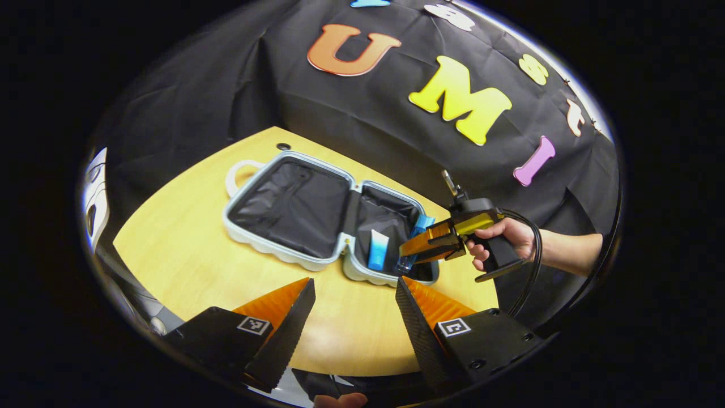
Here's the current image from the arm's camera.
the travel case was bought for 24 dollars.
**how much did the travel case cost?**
24 dollars

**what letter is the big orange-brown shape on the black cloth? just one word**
u

**Find the depth of the tube at (378, 249). Reply in plain English.**
Its depth is about 15.0 inches.

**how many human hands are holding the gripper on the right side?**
there's one hand holding it.

**Let me know the depth of pixel (442, 191). Reply in plain English.**
28.0 inches, roughly.

**Say the depth of the spot at (323, 219). Reply in plain English.**
Maybe 13.4 inches.

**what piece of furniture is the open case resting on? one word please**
table

